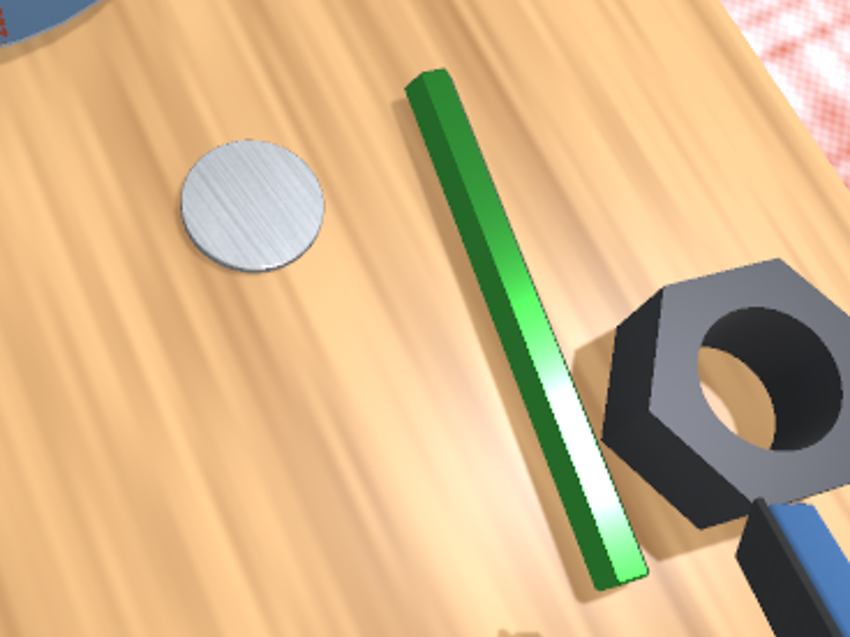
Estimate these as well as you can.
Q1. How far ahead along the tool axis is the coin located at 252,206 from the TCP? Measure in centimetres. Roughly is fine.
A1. About 6 centimetres along the axis.

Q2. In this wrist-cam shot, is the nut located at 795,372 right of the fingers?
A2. yep

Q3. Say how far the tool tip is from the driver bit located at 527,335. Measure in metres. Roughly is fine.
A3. approx 0.06 metres

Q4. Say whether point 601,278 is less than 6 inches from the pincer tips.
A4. yep

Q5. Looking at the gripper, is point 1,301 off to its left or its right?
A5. Left, that's it.

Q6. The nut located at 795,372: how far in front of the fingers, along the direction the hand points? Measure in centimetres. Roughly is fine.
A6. Roughly 4 centimetres ahead of the tips.

